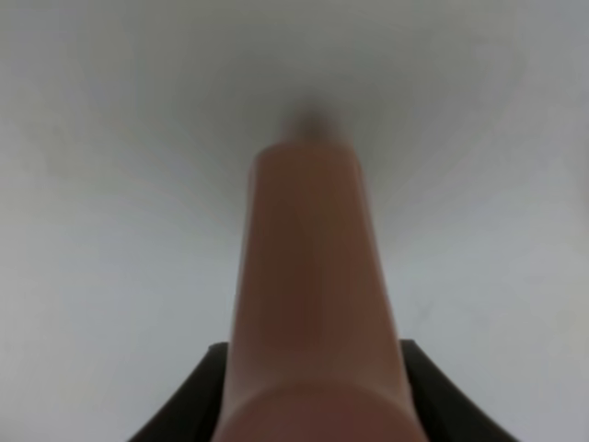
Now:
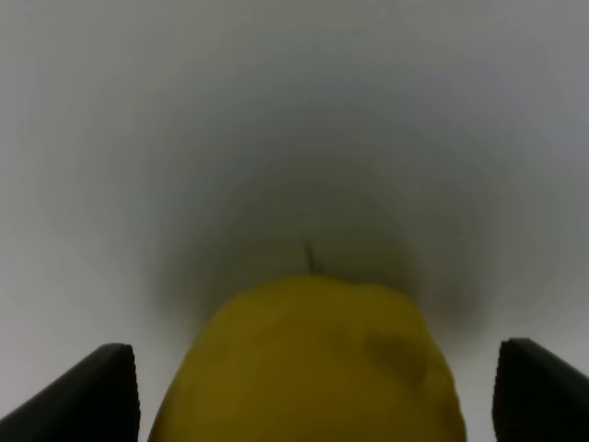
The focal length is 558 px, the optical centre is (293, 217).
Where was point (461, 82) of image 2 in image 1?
out of view
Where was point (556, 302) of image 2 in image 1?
out of view
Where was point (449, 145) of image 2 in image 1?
out of view
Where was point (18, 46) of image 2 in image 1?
out of view
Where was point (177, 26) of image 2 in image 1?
out of view
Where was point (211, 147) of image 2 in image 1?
out of view
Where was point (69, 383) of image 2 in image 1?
on the gripper
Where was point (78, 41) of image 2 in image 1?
out of view
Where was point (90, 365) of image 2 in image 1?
on the gripper
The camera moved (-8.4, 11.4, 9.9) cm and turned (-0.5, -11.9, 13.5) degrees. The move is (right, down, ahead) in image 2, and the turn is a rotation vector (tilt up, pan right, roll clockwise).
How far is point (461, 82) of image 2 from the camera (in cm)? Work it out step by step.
Same point in image 1: out of view, so can't triangulate
Depth ≈ 10.4 cm
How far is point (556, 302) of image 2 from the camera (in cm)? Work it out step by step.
Same point in image 1: out of view, so can't triangulate
Depth ≈ 12.2 cm
